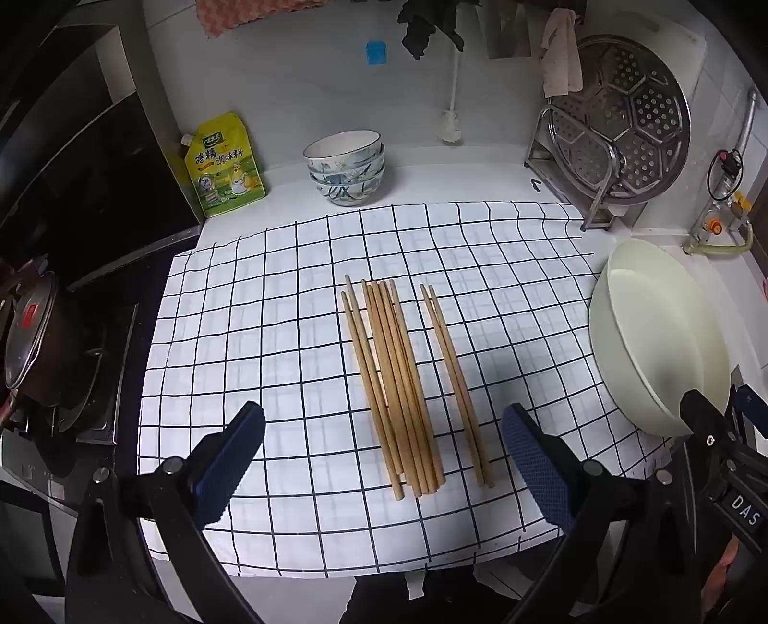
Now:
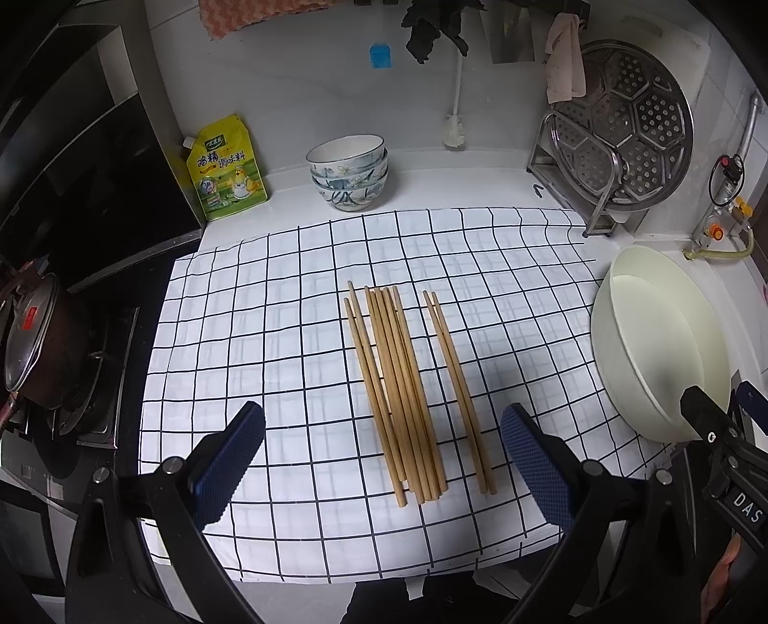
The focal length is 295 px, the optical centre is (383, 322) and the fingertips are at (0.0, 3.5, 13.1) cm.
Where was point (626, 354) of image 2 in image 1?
[624, 347]
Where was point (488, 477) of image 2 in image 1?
[486, 470]
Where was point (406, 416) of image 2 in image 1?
[403, 409]
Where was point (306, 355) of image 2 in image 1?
[304, 348]
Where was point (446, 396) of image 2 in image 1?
[443, 389]
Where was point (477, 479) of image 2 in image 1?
[474, 472]
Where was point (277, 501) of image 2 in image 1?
[274, 495]
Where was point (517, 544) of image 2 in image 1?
[515, 538]
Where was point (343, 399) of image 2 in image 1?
[339, 392]
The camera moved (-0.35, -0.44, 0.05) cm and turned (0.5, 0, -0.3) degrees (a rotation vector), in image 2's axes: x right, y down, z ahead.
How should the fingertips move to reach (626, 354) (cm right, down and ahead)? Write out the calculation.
In image 1: (624, 347)
Lens distortion: too large to triangulate
Estimated depth: about 22.1 cm
Right of the camera: about 24.6 cm
Down from the camera: about 3.3 cm
Offset = (right, down, depth) - fingertips = (24.6, 3.3, 22.1) - (0.0, 3.5, 13.1) = (24.6, -0.2, 9.0) cm
Would closing now pinch that exact spot? no
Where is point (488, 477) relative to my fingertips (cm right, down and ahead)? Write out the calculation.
In image 1: (486, 470)
Lens distortion: too large to triangulate
Estimated depth: about 24.0 cm
Right of the camera: about 10.1 cm
Down from the camera: about 14.8 cm
Offset = (right, down, depth) - fingertips = (10.1, 14.8, 24.0) - (0.0, 3.5, 13.1) = (10.1, 11.3, 10.9) cm
Would closing now pinch that exact spot? no
